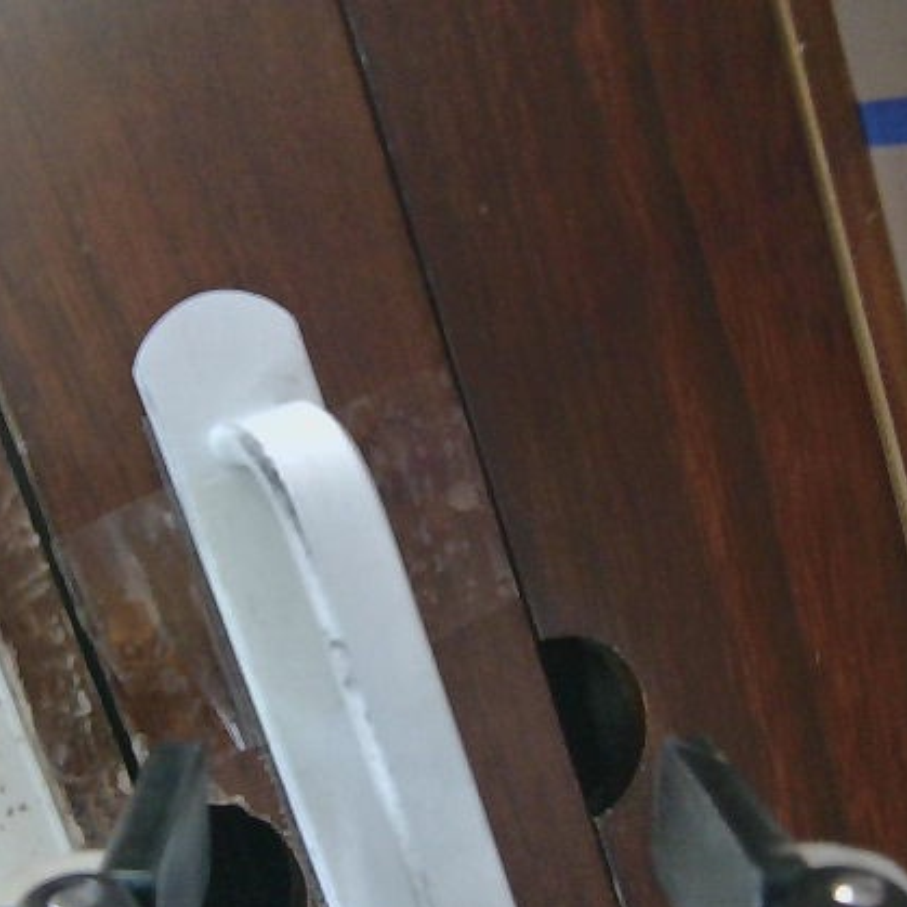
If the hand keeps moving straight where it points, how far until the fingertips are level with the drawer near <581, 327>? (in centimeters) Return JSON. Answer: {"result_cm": 5.5}
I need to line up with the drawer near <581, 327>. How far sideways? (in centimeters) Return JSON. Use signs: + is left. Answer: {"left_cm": -3.1}
